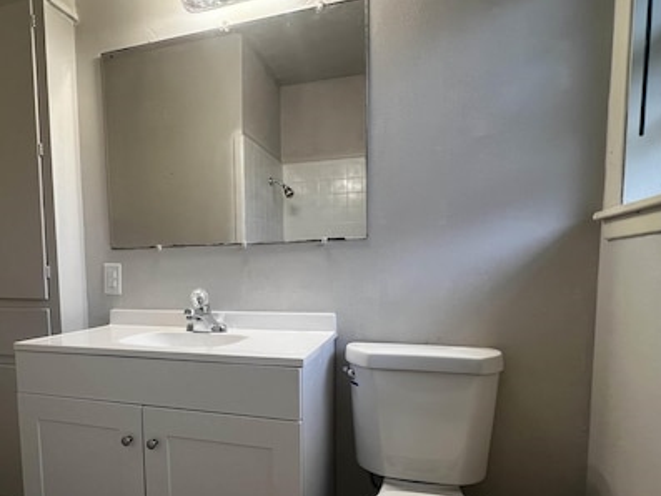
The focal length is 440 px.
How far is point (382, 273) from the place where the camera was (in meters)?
1.45

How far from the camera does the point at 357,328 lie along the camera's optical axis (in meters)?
1.44

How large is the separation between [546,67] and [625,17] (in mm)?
181

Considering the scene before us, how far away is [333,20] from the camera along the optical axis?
4.95 feet

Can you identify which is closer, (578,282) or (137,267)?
(578,282)

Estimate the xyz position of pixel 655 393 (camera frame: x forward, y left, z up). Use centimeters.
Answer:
(103, -69, -33)

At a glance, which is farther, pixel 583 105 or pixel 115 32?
pixel 115 32

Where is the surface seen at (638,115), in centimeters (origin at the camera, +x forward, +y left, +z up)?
(127, -74, 31)

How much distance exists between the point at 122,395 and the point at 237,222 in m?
0.70

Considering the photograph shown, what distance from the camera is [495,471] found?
1369 mm

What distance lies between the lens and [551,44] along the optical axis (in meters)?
1.42

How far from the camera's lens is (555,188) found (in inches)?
54.8

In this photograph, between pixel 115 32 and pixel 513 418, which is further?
pixel 115 32

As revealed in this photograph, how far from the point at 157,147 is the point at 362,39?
2.59 ft

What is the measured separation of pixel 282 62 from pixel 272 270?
2.25 feet

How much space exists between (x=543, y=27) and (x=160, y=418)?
1.52 metres

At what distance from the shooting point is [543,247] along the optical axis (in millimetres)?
1387

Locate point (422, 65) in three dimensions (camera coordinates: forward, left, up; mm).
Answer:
(1469, -257, 535)

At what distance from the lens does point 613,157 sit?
1.32 m

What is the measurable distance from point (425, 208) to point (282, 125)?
540mm

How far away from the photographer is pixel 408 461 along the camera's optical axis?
1201 mm
